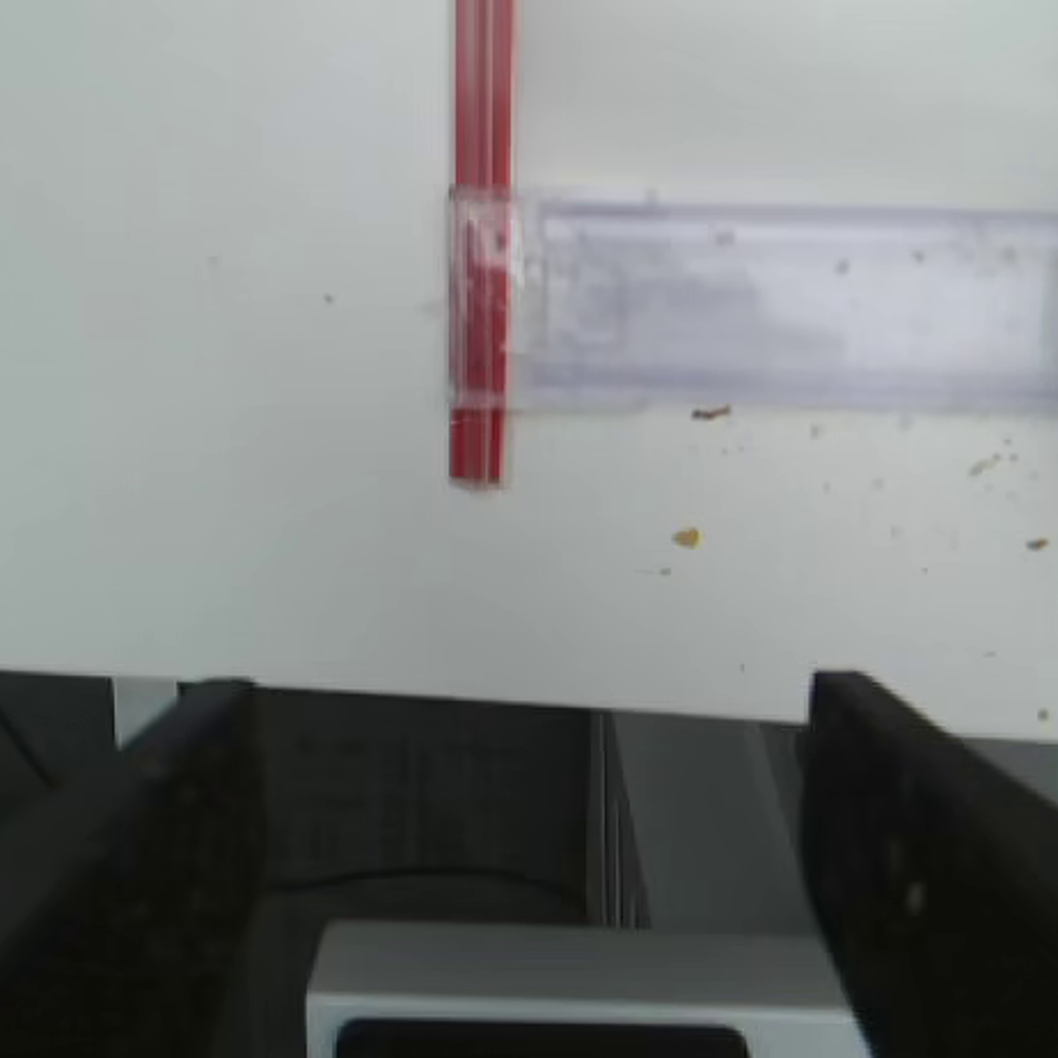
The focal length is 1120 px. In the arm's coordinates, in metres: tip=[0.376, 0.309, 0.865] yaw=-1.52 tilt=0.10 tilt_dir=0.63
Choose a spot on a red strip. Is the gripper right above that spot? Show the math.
Red strip: pixel (470, 429)
Spot straight below the gripper: (556, 488)
Offset right in the picture: about -0.017 m
Offset up in the picture: about 0.012 m
Picture right, in the arm's axes = (cos(yaw), sin(yaw)) = (cos(-1.52), sin(-1.52)) = (0.051, -0.999)
Picture up, in the arm's axes = (-sin(yaw), cos(yaw)) = (0.999, 0.051)
Move = offset right * picture right + offset up * picture up = -0.017 * (0.051, -0.999) + 0.012 * (0.999, 0.051) = (0.011, 0.018) m
New position = tip + move = (0.376, 0.309) + (0.011, 0.018) = (0.387, 0.327) m
Distance to move = sqrt(0.011^2 + 0.018^2) = 0.021 m
Lined up (within 0.02 m)? 0.021 >= 0.02, so no
